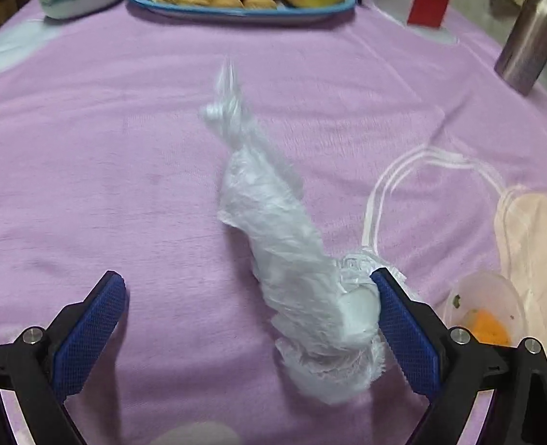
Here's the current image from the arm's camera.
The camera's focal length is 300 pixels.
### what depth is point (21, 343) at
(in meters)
The estimated depth of point (21, 343) from the camera is 0.057m.

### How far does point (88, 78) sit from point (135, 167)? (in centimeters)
The Euclidean distance from point (135, 167) to point (88, 78) measures 11.9cm.

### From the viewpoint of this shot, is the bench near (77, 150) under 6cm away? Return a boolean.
false

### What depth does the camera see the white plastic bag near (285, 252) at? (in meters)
The camera is separated from the white plastic bag near (285, 252) by 0.084m.

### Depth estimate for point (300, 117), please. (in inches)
From where the picture was taken, point (300, 117) is about 7.2in away.

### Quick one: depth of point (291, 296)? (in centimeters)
Point (291, 296) lies at roughly 8.9cm from the camera.

